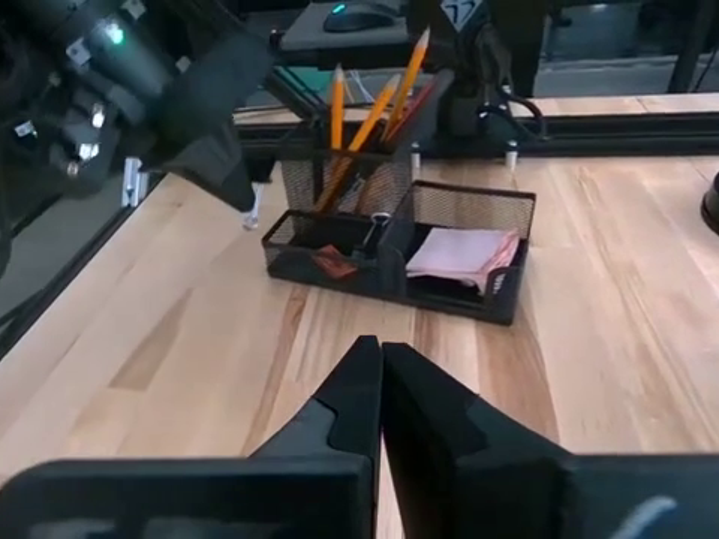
- depth of the spot at [309, 243]
(in inches)
- 17.2 inches
- Compute the depth of the spot at [289, 211] in camera coordinates. (in inches)
- 17.1 inches
- Is the spot at [366, 83] at a shallower depth than the spot at [96, 226]?
- nope
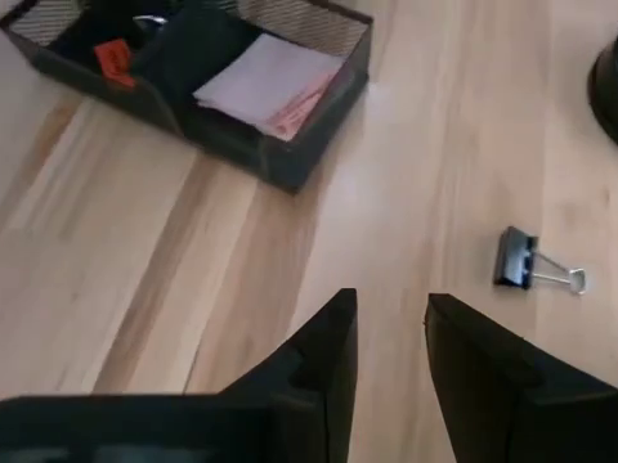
- depth of the spot at [344, 82]
(in inches)
- 9.8 inches
- Compute the depth of the spot at [131, 90] in camera coordinates. (in inches)
- 10.5 inches
- Is the spot at [237, 314] at a shallower depth than the spot at [500, 127]?
- yep
